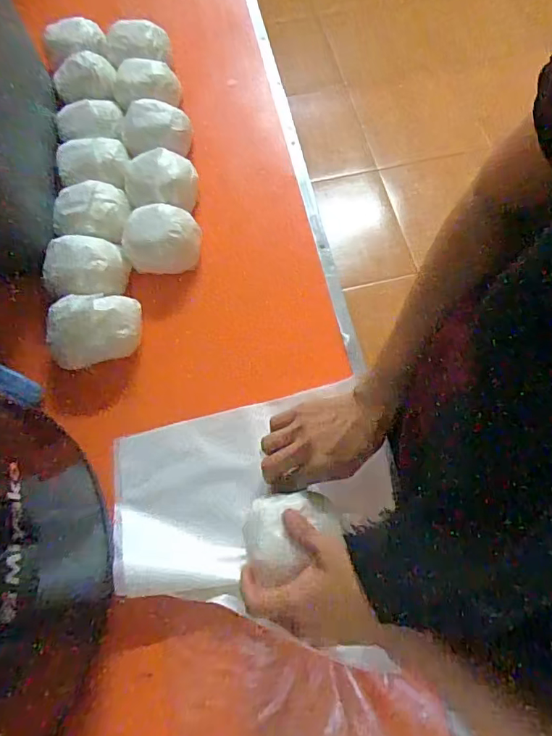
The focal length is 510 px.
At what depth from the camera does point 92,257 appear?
561 mm

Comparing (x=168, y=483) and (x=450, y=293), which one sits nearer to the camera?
(x=450, y=293)

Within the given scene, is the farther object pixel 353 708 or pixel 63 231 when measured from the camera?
pixel 63 231

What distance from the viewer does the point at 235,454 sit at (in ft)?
1.713

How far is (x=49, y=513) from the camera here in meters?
0.494

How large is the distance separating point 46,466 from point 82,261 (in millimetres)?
215

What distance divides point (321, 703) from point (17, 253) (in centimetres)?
52.5

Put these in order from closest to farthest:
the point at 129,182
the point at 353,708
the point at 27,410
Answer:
the point at 353,708, the point at 27,410, the point at 129,182

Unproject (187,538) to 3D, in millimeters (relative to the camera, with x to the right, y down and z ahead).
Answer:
(-81, 155, 498)

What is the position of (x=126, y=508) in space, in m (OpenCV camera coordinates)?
(-0.139, 0.129, 0.503)

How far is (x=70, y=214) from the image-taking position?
0.563 meters

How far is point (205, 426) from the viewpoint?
0.531m

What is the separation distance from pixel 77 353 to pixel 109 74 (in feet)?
1.282

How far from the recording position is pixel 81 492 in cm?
50.8

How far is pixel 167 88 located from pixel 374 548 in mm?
595

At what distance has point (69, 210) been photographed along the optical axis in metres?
0.563

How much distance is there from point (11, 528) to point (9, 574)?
1.45 inches

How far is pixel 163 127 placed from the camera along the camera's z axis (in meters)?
0.614

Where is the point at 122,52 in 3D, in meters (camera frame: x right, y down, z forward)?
(-0.211, -0.435, 0.663)

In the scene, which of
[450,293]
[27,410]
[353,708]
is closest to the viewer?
[450,293]

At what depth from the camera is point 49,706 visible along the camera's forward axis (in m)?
0.455

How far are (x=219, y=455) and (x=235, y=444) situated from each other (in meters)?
0.019

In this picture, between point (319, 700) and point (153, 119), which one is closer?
point (319, 700)
